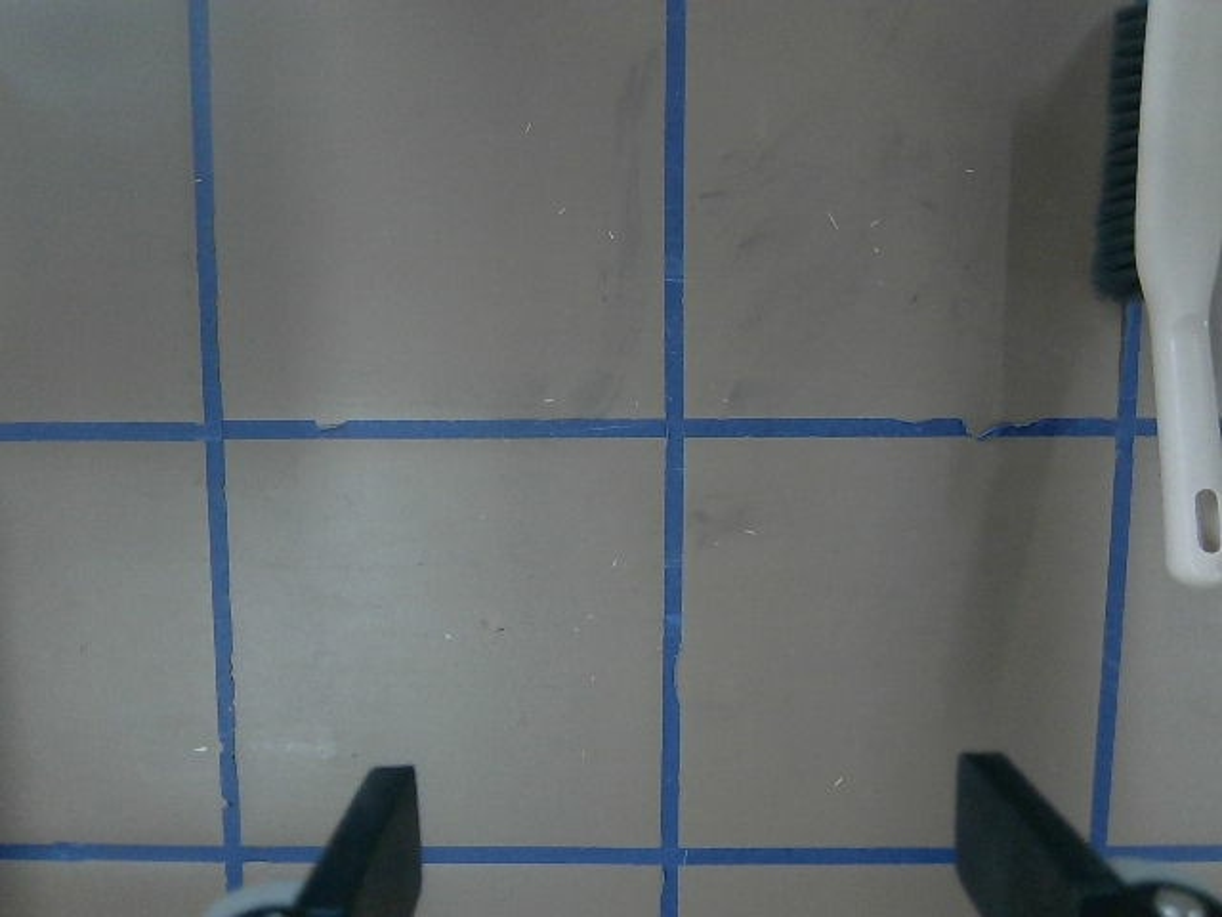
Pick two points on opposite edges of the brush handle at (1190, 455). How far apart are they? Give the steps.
True span ≈ 12.0 cm
Endpoints: (1182, 318), (1199, 585)
Apparent span = √((1199 - 1182)² + (585 - 318)²) = 268 px
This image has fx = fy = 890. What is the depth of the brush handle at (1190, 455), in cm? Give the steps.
Depth = focal length · true span / apparent span = 890 · 12.0 / 268 = 39.9 cm
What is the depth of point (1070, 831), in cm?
11.9
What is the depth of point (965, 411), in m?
0.465
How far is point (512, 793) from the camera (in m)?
0.492
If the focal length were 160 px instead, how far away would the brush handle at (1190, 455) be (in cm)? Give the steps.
Depth = focal length · true span / apparent span = 160 · 12.0 / 268 = 7.2 cm
